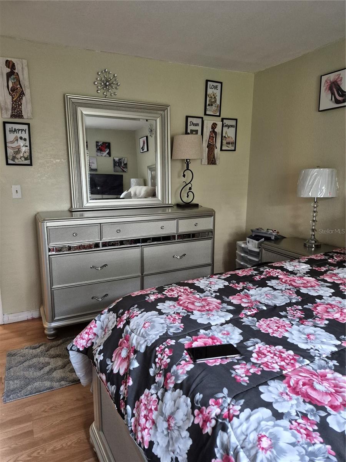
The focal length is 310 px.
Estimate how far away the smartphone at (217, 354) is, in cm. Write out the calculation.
Edge pixels: (189, 356), (238, 350)
Physical size across the view: about 16.7 cm
Size in the image = sqrt((238 - 189)^2 + (356 - 350)^2) = 49 px
Distance from the camera = focal length * physical size / size in the image = 310 * 16.7 / 49 = 105.7 cm
